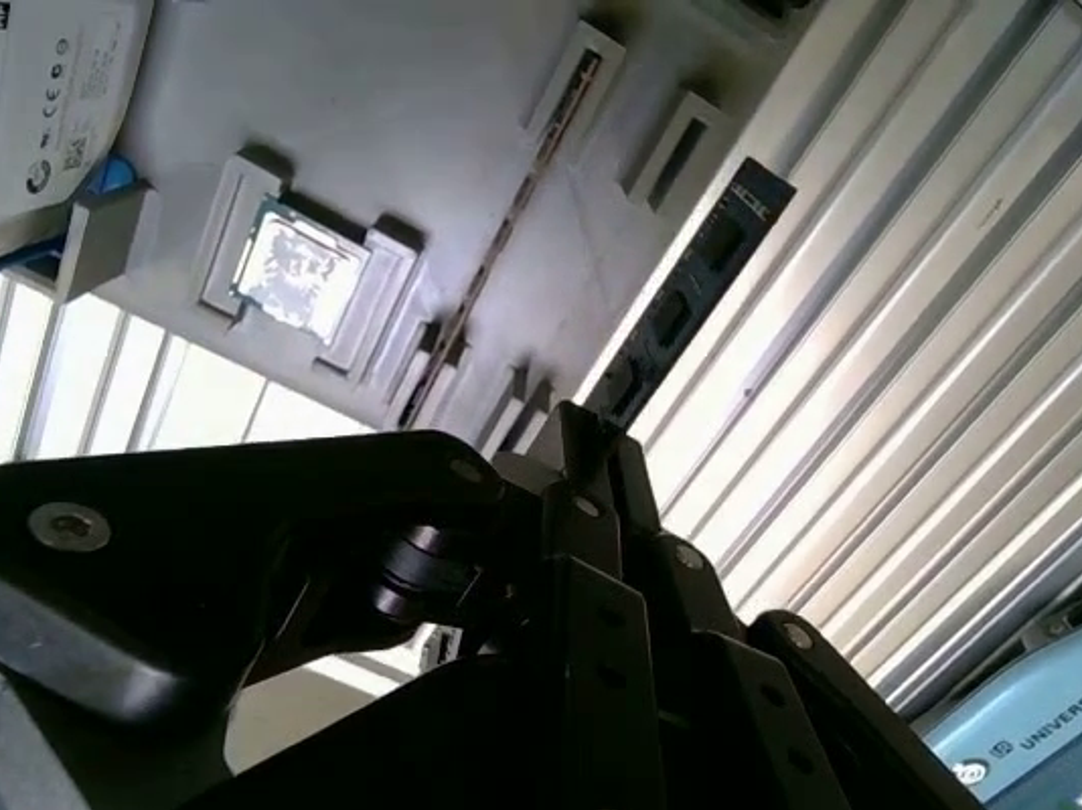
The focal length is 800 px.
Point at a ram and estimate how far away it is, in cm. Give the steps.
Position in the image: (696, 294)
Opposite edges: (608, 418), (771, 173)
Size in pixels = sqrt((771 - 608)**2 + (418 - 173)**2) = 294 px
Real size ~ 5.2 cm
Depth = focal length * real size / size in pixels = 800 * 5.2 / 294 = 14.1 cm
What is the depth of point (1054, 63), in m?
0.249
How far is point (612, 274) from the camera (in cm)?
27.7
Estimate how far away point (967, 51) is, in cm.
24.7
